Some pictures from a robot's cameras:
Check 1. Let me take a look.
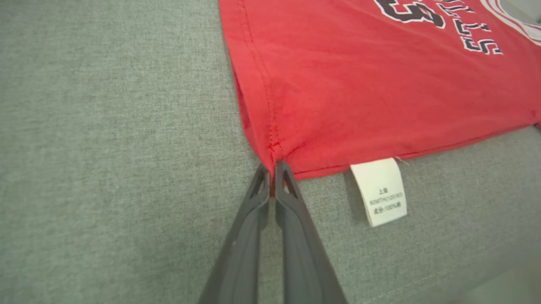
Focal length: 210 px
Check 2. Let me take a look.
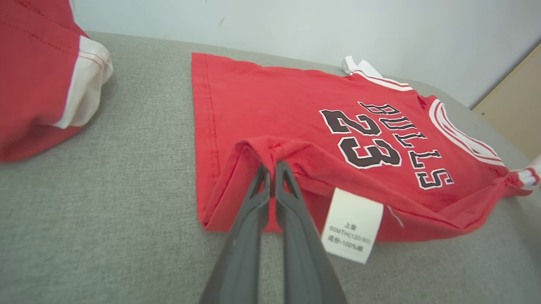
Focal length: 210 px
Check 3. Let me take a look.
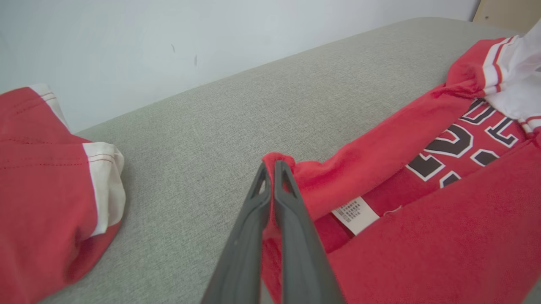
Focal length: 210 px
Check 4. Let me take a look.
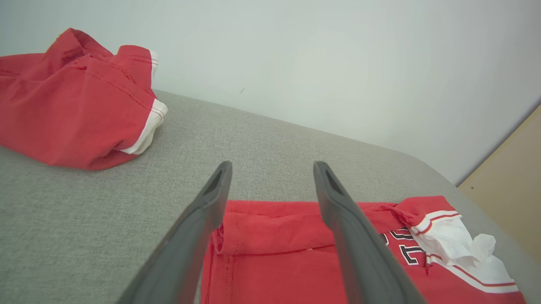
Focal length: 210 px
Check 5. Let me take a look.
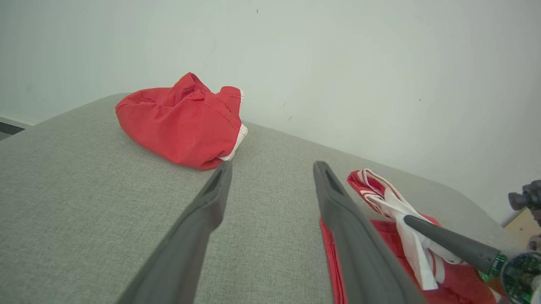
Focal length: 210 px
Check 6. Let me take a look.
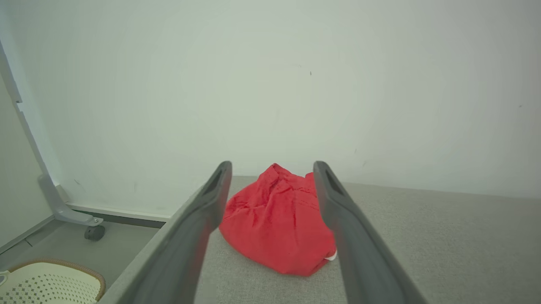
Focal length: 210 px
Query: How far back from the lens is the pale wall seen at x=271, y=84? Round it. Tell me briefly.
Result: 53 centimeters.
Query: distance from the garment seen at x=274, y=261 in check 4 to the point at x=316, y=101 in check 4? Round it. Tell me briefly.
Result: About 52 centimeters.
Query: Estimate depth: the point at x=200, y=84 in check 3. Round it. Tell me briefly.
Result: Maybe 45 centimeters.
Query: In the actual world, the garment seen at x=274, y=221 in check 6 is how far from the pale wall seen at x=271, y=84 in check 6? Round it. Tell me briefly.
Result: About 38 centimeters, straight-line.
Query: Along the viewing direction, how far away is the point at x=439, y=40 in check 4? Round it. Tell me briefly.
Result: The point at x=439, y=40 in check 4 sits about 58 centimeters away.
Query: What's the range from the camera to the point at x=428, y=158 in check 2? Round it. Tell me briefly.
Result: Close to 25 centimeters.
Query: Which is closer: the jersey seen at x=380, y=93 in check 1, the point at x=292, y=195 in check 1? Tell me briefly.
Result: Looks like the point at x=292, y=195 in check 1.
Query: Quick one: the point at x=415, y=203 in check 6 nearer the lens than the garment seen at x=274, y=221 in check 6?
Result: No.
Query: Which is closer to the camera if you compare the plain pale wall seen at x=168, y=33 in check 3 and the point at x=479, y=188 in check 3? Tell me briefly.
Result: That's the point at x=479, y=188 in check 3.
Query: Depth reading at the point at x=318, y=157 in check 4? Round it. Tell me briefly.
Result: 37 centimeters, roughly.
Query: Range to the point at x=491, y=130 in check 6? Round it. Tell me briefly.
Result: The camera is 50 centimeters from the point at x=491, y=130 in check 6.
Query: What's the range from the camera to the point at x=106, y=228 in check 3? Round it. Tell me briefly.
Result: About 13 centimeters from the camera.
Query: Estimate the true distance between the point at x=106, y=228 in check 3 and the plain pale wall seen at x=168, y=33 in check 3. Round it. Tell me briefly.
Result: About 39 centimeters apart.
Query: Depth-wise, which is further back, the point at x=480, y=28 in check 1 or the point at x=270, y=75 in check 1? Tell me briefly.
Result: The point at x=480, y=28 in check 1 sits farther back.
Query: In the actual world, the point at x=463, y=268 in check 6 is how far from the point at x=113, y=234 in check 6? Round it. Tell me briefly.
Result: Somewhere around 101 centimeters.
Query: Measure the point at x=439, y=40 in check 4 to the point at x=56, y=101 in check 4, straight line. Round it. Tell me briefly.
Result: That's roughly 86 centimeters.
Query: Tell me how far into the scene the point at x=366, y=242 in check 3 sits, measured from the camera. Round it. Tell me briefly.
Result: Depth: 13 centimeters.
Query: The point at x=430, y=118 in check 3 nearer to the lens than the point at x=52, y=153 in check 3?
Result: No.
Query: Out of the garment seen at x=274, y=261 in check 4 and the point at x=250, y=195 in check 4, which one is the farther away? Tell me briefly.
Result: That would be the point at x=250, y=195 in check 4.
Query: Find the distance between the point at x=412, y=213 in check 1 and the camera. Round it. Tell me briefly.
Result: 12 centimeters, roughly.
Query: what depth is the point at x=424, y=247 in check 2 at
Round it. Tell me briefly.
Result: The depth is 17 centimeters.
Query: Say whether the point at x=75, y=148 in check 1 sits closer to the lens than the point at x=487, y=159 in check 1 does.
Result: Yes.
